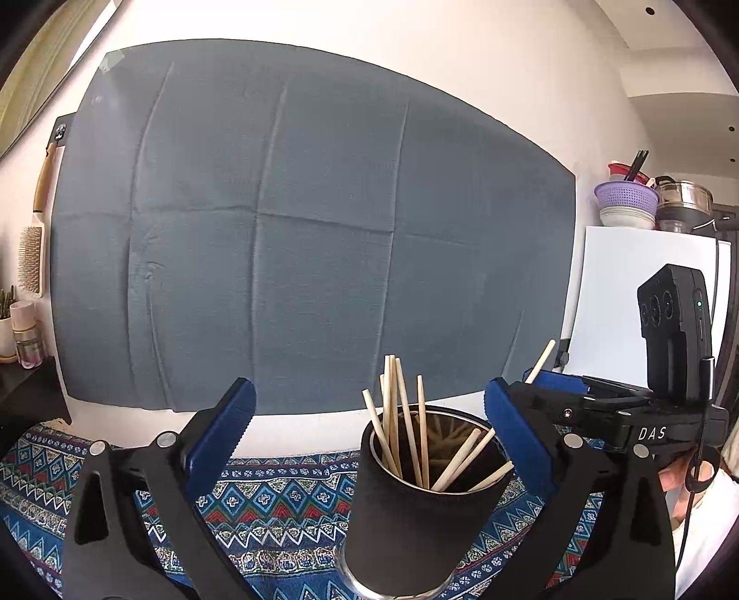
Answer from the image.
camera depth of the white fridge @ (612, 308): 59 cm.
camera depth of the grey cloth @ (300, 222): 38 cm.
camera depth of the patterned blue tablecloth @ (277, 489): 26 cm.
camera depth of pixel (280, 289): 39 cm.
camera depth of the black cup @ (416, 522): 12 cm.
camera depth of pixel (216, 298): 35 cm.
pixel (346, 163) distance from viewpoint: 39 cm.
